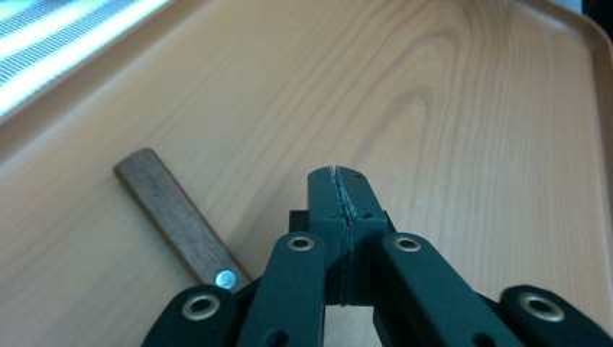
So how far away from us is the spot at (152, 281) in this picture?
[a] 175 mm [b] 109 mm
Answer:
b
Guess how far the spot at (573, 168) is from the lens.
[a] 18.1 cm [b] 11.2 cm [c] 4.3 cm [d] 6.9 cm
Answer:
a
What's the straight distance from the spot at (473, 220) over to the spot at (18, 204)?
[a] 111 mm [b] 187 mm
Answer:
b
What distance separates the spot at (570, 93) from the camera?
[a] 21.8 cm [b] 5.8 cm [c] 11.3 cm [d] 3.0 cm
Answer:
a
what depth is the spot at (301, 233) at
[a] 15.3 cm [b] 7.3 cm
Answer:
b
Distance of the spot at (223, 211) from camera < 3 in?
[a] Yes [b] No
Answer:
b
